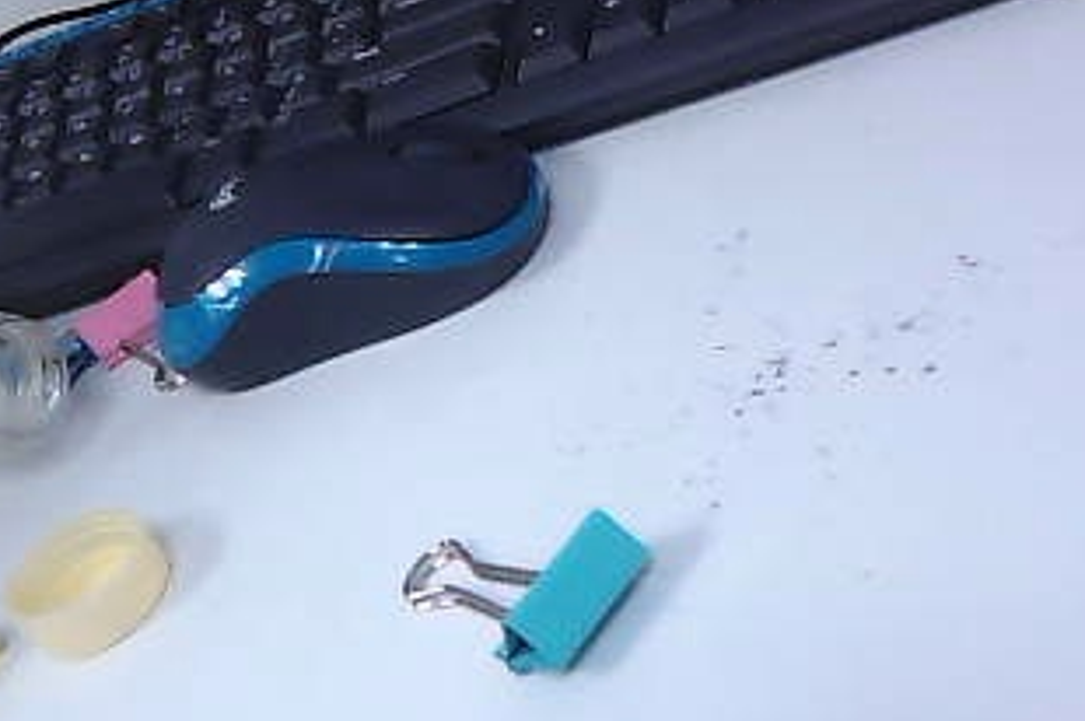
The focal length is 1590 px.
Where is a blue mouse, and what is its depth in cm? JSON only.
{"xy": [320, 257], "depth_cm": 34.4}
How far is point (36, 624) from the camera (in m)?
0.315
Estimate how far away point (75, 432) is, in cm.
39.6
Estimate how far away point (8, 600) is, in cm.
32.5
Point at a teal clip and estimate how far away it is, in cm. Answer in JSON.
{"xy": [568, 600], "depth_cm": 24.6}
